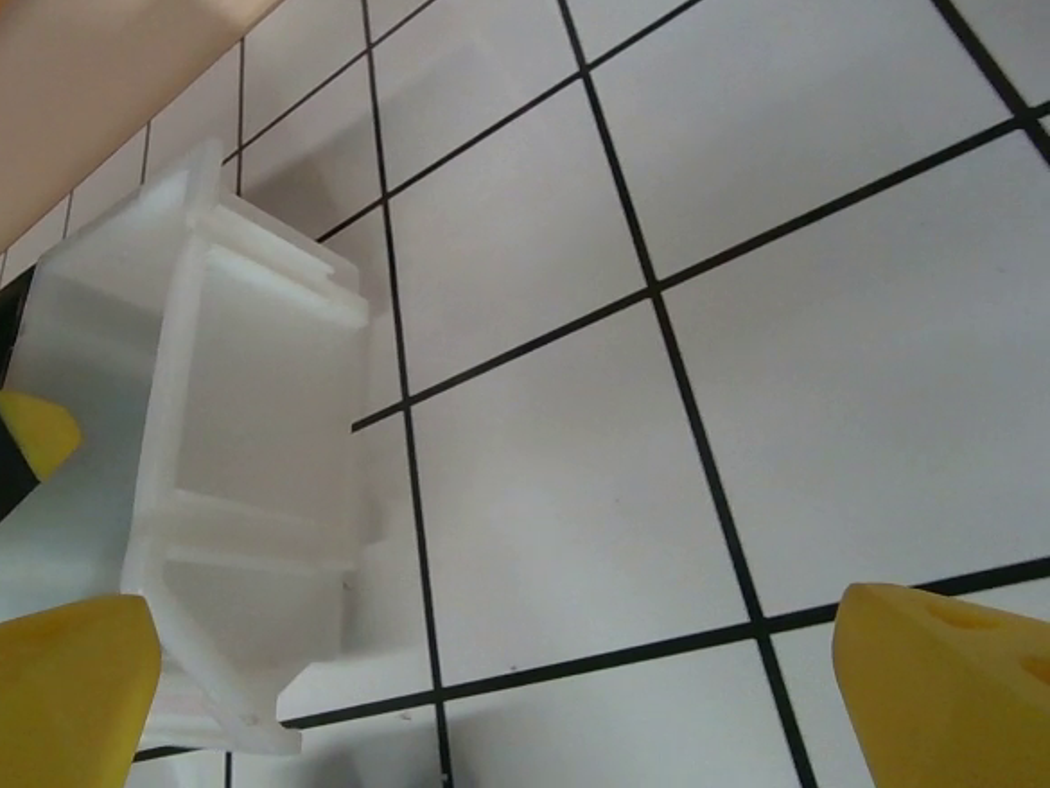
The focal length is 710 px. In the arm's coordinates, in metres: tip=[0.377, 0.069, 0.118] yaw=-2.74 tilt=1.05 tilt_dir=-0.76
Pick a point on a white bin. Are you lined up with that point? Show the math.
White bin: pixel (209, 469)
Spot straight below the gripper: (740, 665)
Gap right in the picture: about -0.118 m
Gap up in the picture: about 0.053 m
Picture right, in the arm's axes = (cos(yaw), sin(yaw)) = (cos(-2.74), sin(-2.74)) = (-0.920, -0.391)
Picture up, in the arm's axes = (-sin(yaw), cos(yaw)) = (0.391, -0.920)
Move = gap right * picture right + gap up * picture up = -0.118 * (-0.920, -0.391) + 0.053 * (0.391, -0.920) = (0.129, -0.003) m
New position = tip + move = (0.377, 0.069) + (0.129, -0.003) = (0.506, 0.066) m
Length of the move = sqrt(0.129^2 + (-0.003)^2) = 0.129 m
Lined up (within 0.02 m)? 0.129 >= 0.02, so no
